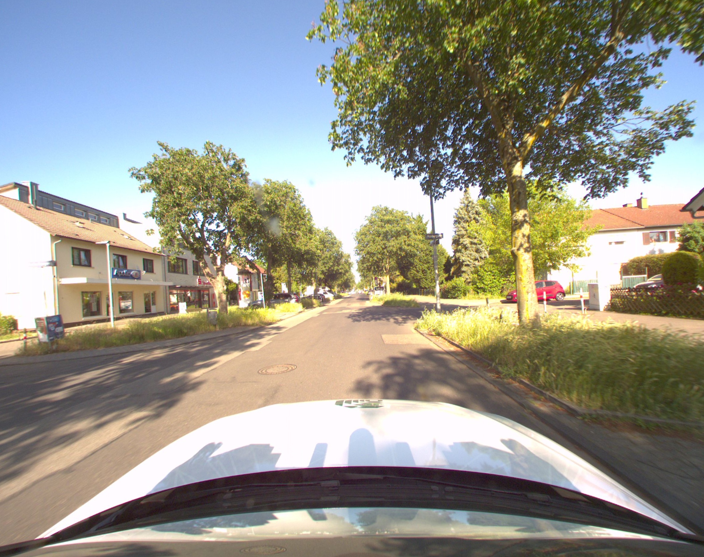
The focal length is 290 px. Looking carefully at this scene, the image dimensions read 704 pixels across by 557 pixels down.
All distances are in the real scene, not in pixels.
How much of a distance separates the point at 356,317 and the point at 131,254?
22.7 metres

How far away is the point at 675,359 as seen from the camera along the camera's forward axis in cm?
347

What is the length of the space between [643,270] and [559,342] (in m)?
31.6

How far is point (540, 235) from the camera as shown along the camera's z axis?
78.8ft

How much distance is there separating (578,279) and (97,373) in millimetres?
29398

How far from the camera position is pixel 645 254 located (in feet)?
86.6

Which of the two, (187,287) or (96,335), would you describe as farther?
(187,287)

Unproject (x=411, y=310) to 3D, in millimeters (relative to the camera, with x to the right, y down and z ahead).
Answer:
(3966, 2061, 19077)

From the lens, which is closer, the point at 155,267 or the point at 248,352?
the point at 248,352

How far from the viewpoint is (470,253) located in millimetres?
42499

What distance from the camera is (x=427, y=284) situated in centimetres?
4246

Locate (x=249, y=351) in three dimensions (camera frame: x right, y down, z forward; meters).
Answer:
(-2.85, 2.01, 8.12)

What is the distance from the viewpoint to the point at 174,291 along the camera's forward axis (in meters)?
32.6

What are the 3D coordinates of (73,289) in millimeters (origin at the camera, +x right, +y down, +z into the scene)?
(-19312, 811, 20519)

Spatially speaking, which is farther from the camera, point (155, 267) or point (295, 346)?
point (155, 267)

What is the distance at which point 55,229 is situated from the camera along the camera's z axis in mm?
20313

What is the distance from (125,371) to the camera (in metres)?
6.64

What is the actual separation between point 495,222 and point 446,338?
21.8 metres

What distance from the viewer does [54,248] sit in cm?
1943

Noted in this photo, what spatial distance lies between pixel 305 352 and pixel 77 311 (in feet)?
73.5

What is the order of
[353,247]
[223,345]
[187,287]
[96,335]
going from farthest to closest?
[353,247] > [187,287] > [96,335] > [223,345]

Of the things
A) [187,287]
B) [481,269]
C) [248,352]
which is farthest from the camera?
[187,287]

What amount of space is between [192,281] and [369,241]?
22.6 metres
